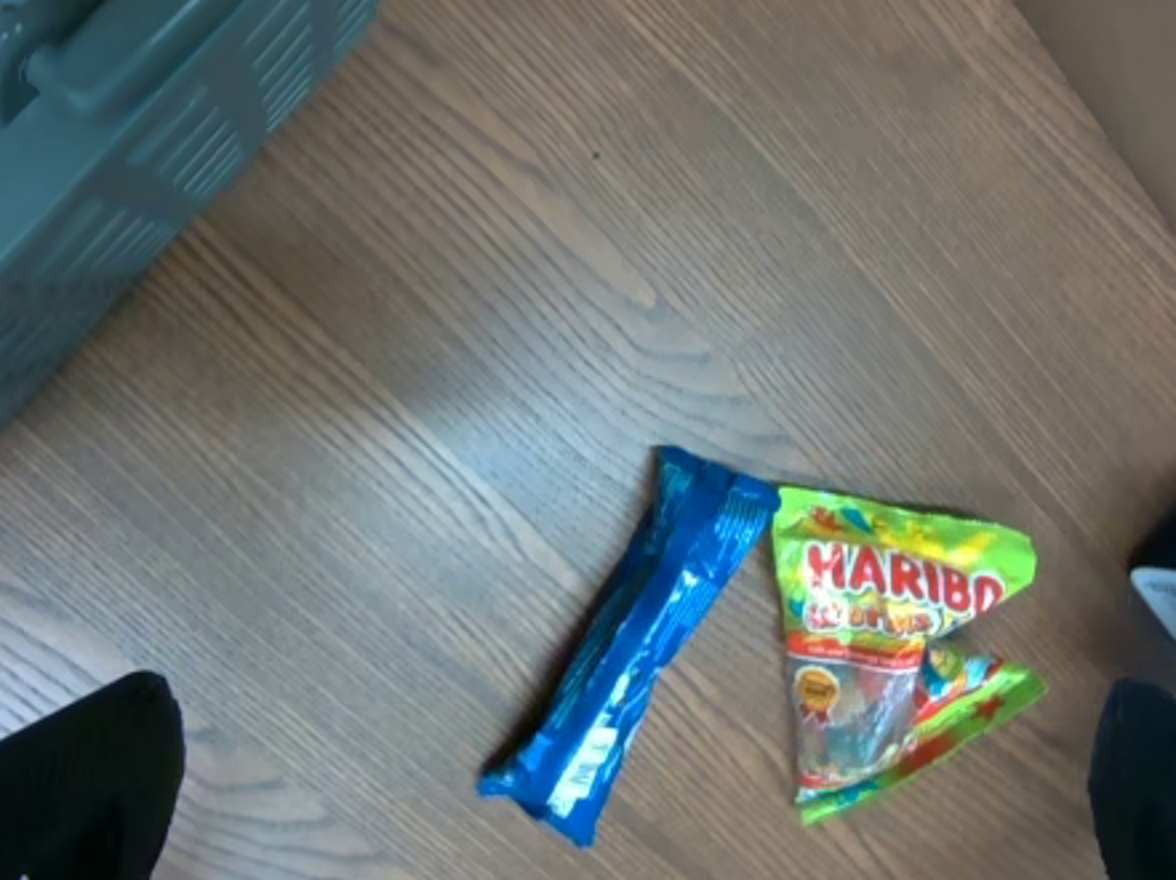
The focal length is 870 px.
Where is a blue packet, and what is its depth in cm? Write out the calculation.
Location: (713, 508)
Endpoints: (533, 818), (724, 467)
Apparent size = √((724 − 533)² + (818 − 467)²) = 400 px
Actual size ≈ 18.5 cm
Depth = focal length × actual size ÷ apparent size = 870 × 18.5 ÷ 400 = 40.2 cm
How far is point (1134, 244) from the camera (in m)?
0.496
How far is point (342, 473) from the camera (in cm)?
39.1
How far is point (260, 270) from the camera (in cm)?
37.4
